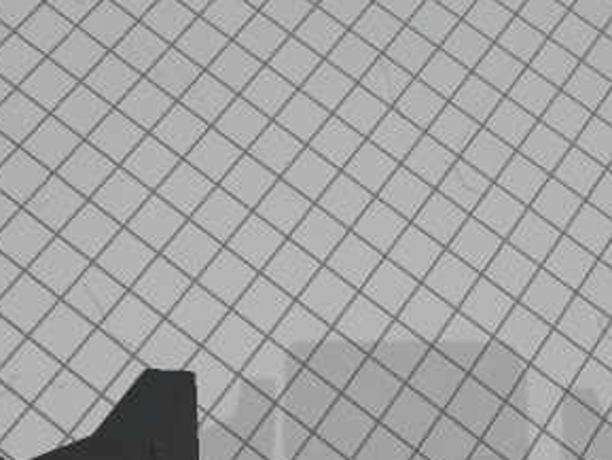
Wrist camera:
Operator: Say the depth of the surface at [562, 68].
Robot: 23.1 centimeters
Operator: depth from camera for the surface at [335, 217]
Robot: 21.8 centimeters
Operator: Estimate the distance from the camera to the surface at [172, 191].
Robot: 21.9 centimeters
Operator: How far is the surface at [174, 333] from where the picture was taken?
Robot: 20.9 centimeters
Operator: At what distance from the camera does the surface at [168, 230] appear?
Robot: 21.6 centimeters
